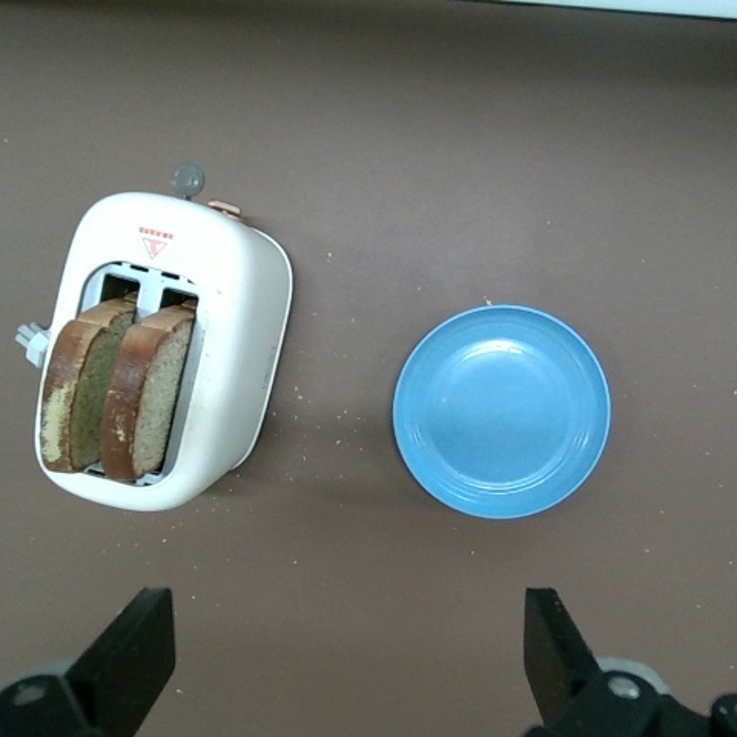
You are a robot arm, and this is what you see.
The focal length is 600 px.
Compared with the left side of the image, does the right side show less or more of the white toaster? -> less
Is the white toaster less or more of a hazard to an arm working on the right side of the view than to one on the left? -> less
